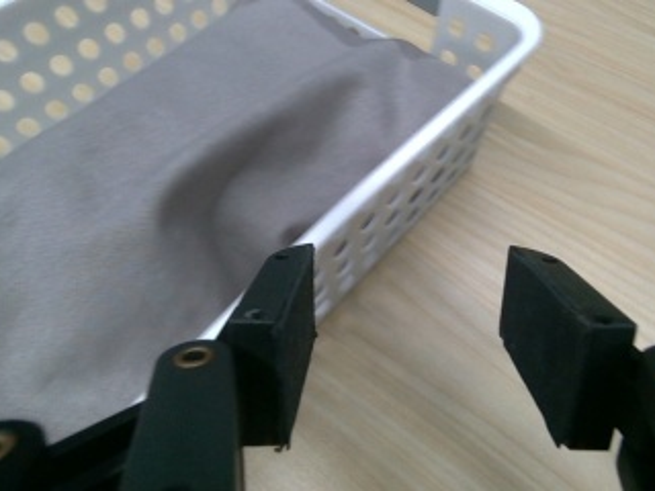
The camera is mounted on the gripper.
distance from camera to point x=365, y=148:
0.21 m
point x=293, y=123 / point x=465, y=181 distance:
0.09 m
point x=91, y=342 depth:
0.18 m
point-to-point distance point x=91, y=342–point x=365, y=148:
0.14 m
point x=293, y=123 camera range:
0.21 m
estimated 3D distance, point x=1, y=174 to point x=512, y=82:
0.26 m
